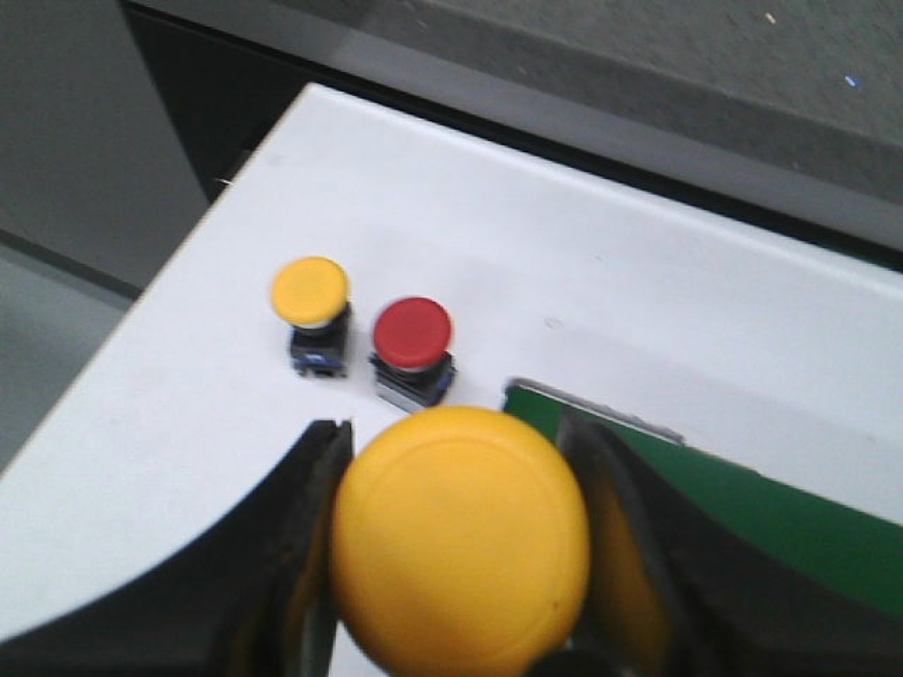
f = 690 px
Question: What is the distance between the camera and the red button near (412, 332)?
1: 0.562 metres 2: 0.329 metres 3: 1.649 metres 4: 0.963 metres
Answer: 2

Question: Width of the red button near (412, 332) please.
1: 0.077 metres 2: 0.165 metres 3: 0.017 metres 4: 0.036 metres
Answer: 4

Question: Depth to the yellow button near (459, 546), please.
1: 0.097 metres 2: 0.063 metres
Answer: 1

